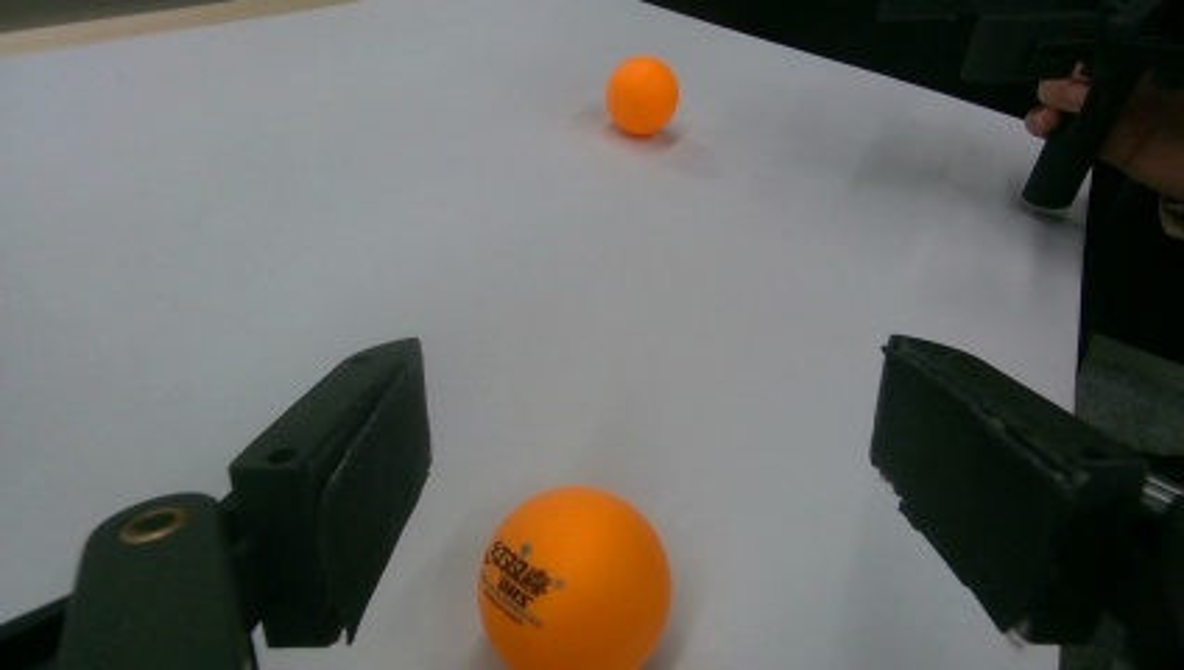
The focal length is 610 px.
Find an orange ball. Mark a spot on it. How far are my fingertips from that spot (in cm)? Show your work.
Where the fingertips would meet: at (647, 369), depth ≈ 11.2 cm
Orange ball: at (573, 584), depth ≈ 10.9 cm
Ahead = object depth - fingertip depth = 10.9 - 11.2 = -0.3 cm
Right of the fingertips ≈ -1.4 cm
Down from the fingertips ≈ 3.9 cm
Distance = √(ahead² + right² + down²) = √((-0.3)² + (-1.4)² + 3.9²) = 4.2 cm
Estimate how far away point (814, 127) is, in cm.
38.6
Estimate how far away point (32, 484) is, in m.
0.146
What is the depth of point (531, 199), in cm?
27.4
